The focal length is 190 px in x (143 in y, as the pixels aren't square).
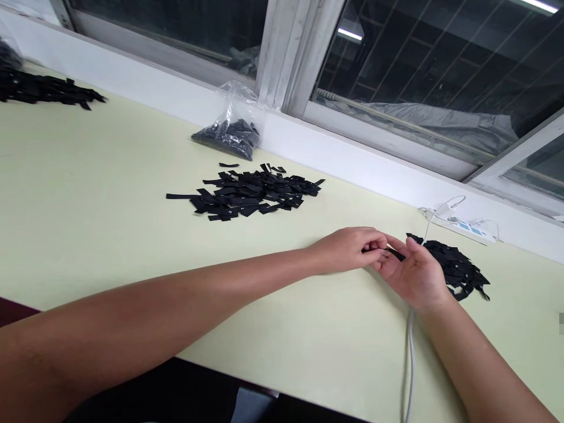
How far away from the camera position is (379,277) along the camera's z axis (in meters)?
0.31

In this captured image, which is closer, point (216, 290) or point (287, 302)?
point (216, 290)

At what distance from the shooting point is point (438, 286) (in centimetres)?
21.2

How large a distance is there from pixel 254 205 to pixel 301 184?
0.17 metres

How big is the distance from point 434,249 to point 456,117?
2.209 ft

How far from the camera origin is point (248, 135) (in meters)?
0.57

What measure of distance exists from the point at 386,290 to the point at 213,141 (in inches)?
24.15

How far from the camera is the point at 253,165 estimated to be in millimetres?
555

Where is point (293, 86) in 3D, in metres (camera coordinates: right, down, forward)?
(0.039, -0.507, 0.580)

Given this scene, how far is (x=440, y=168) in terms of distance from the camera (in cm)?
56.0

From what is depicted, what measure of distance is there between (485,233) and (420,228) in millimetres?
257

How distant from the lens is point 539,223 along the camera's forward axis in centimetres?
49.1

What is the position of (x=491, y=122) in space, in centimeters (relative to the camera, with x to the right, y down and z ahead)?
(73.6, -42.3, 52.7)

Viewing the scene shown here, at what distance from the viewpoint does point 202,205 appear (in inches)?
14.78

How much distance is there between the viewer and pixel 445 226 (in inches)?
19.84

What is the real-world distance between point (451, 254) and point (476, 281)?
0.09m

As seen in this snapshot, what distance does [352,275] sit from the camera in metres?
0.31

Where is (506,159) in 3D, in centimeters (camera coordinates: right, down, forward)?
(66.7, -20.6, 43.8)

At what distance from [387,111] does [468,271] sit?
2.544 ft
